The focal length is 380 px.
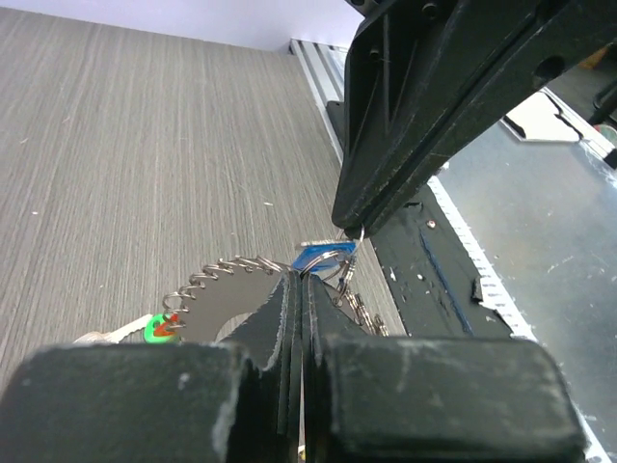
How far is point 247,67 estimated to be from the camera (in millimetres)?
551

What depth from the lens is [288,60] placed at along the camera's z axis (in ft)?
1.969

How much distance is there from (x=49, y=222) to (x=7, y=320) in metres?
0.086

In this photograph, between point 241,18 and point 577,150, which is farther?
point 577,150

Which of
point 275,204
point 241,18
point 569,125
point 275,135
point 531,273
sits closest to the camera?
point 275,204

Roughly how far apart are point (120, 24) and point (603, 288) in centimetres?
72.3

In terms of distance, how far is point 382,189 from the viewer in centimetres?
12.9

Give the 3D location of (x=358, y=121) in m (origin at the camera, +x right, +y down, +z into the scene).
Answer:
(0.019, -0.045, 0.151)

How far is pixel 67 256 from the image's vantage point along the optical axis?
280mm

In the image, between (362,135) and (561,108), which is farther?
(561,108)

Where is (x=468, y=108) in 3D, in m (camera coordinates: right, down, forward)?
(0.049, -0.039, 0.116)

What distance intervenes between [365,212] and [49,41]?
529 millimetres

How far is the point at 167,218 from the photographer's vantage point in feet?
1.076

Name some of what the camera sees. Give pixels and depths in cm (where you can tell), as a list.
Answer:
- counter (117, 145): 37.3 cm
- keyring (217, 300)

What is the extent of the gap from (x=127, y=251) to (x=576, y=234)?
508mm

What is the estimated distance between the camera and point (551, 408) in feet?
0.101

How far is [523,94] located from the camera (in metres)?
0.115

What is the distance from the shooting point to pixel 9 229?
283 mm
